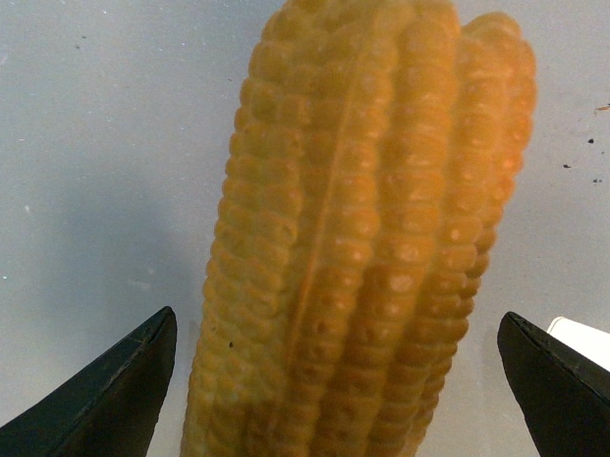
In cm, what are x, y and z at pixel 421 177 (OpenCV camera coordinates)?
(1.8, -0.8, 6.1)

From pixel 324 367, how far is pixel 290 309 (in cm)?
1.1

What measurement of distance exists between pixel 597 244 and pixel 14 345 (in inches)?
6.77

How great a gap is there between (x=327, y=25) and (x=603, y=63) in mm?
81

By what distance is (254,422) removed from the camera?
0.070 m

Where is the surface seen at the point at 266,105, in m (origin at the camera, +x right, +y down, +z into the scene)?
(-0.007, -0.022, 0.070)

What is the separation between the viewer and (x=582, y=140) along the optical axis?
104mm

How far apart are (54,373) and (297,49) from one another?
11.7cm

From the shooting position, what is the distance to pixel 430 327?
0.067m

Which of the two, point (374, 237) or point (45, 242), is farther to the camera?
point (45, 242)

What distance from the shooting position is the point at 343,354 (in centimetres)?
6.5

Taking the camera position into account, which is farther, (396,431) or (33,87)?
(33,87)

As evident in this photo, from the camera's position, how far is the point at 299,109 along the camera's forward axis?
0.065m

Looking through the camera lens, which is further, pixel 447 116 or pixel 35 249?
pixel 35 249

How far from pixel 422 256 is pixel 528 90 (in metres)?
0.036

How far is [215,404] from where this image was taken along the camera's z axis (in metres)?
0.075

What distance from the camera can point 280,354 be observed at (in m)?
0.067

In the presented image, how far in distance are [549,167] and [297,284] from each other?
0.082 m

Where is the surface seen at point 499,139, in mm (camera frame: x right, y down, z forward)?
(32, -15, 65)

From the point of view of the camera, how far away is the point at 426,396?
0.074m

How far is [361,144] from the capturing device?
6.1 cm
